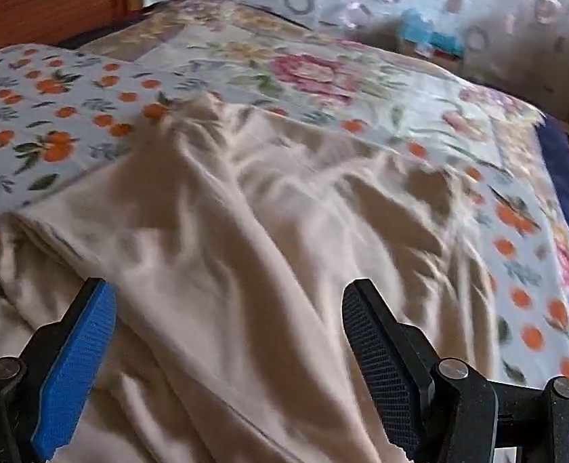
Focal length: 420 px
Looking at the spot at pixel (101, 456) and the spot at pixel (170, 139), what sits nearer the lens is the spot at pixel (101, 456).
The depth of the spot at pixel (221, 249) is 21.8 cm.
The range from the camera to the spot at pixel (227, 6) is 130.7 cm.
Along the camera's viewing axis, the spot at pixel (118, 88) is 36.8 cm out.
Between the spot at pixel (357, 163) and the spot at pixel (18, 277), the more distant from the lens is the spot at pixel (357, 163).
Measured in 3D, the distance from the spot at pixel (221, 249) to the spot at pixel (357, 163) is 15.9 cm.
